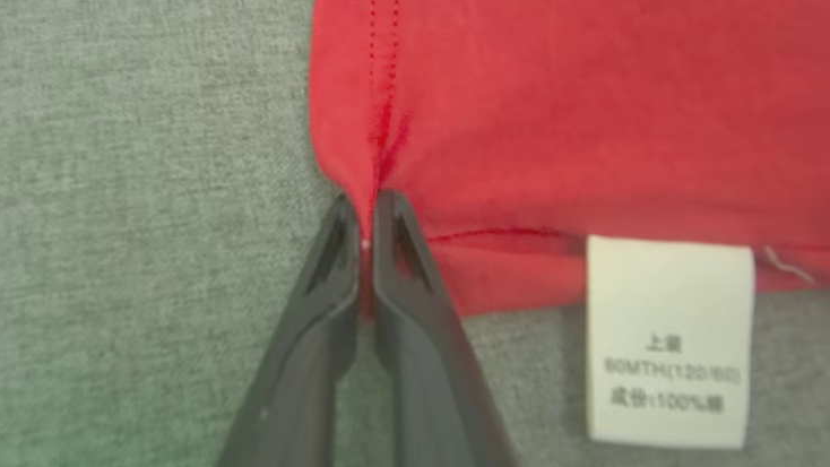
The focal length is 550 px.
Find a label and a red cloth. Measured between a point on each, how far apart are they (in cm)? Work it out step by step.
Label: at (668, 287), depth ≈ 8.9 cm
Red cloth: at (699, 5), depth ≈ 10.6 cm
Gap across the image ≈ 5.5 cm
Depth gap = 10.6 − 8.9 = 1.7 cm
Total distance = √(gap across the image² + depth gap²) = √(5.5² + 1.7²) = 5.8 cm
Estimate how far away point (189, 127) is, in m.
0.105
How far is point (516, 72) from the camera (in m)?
0.107
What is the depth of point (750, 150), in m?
0.100
